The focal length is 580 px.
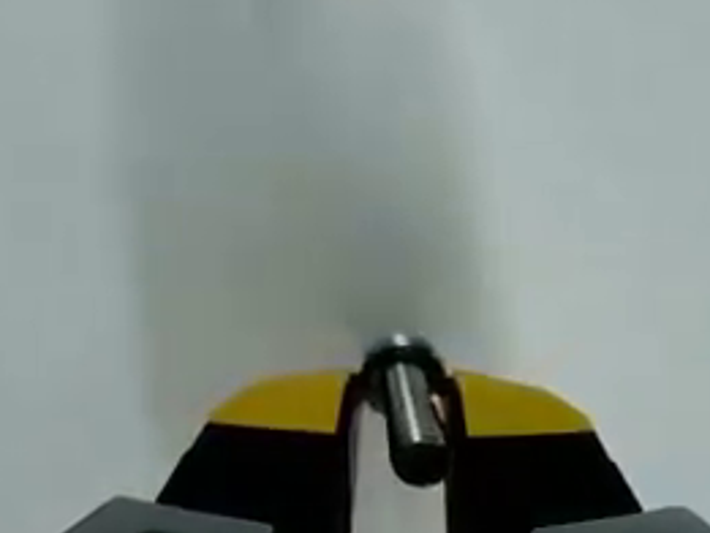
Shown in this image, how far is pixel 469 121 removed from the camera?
139 millimetres

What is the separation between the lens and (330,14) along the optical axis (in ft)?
0.45

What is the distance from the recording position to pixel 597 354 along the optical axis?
0.14 metres

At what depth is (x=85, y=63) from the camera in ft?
0.46

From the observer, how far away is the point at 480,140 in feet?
0.46

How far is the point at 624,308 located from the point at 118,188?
13.6 centimetres

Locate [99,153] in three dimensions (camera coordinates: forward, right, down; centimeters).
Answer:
(14.1, -6.8, -2.7)

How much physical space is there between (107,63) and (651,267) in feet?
0.52

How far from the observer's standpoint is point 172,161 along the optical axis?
0.463ft

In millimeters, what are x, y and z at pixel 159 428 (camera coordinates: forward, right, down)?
(146, -52, 46)

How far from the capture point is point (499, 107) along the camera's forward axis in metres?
0.14

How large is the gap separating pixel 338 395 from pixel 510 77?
0.09 meters

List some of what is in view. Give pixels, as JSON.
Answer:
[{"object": "small bolt", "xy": [412, 420]}]

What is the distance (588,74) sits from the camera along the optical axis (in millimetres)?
138

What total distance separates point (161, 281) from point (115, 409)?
1.56 inches
